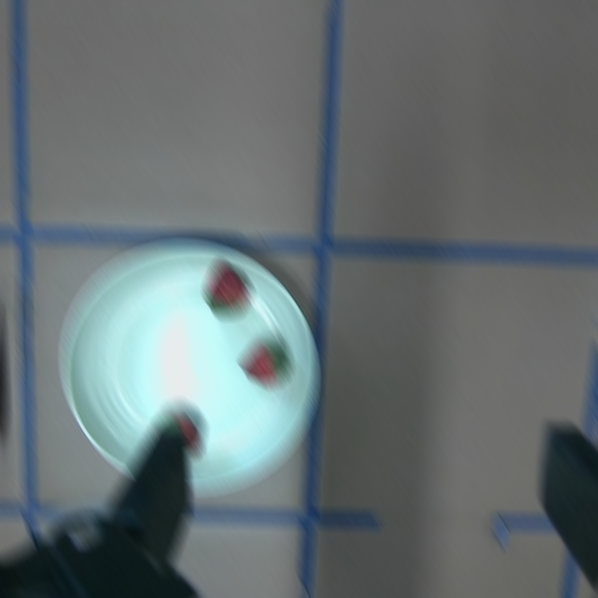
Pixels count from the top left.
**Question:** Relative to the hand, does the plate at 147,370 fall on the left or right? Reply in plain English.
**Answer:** Pretty sure it's left.

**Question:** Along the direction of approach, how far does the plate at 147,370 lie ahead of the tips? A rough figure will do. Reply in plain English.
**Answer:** Roughly 0.31 metres.

